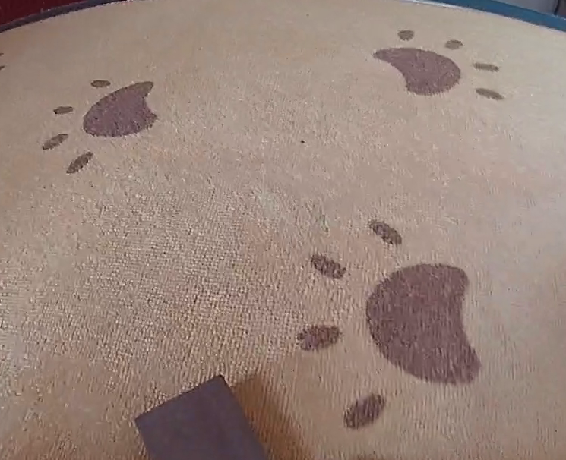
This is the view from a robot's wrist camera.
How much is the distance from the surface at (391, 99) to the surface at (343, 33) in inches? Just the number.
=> 2.5
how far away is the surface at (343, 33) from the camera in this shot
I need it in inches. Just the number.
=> 9.5
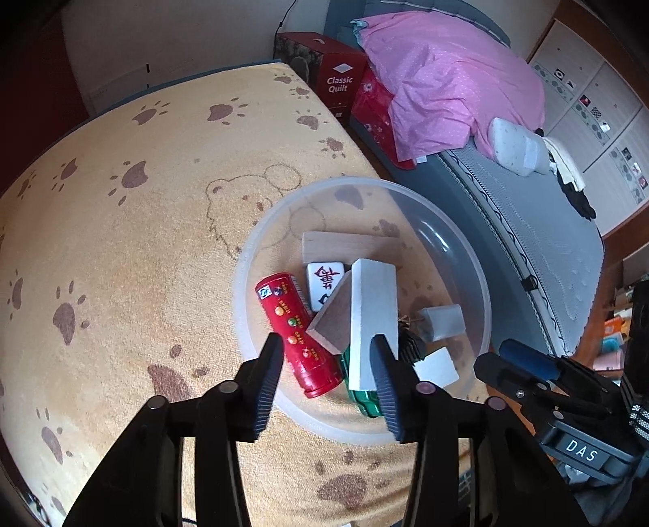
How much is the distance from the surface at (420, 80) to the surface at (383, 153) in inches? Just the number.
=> 17.9
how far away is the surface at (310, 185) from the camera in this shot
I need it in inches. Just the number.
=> 8.1
